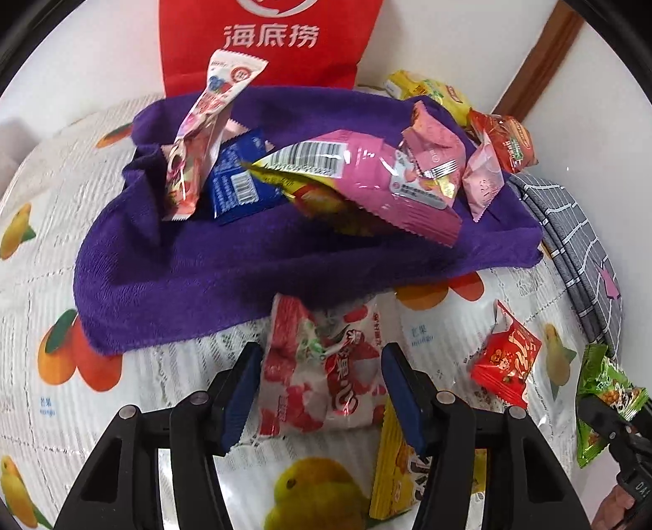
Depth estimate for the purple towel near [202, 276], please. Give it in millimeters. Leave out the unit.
98
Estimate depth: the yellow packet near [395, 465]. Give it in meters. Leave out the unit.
0.088
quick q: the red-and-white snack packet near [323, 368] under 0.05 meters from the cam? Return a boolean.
false
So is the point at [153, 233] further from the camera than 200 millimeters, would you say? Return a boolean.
false
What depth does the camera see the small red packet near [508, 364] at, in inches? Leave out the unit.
4.9
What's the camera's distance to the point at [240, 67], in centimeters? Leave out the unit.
12.6
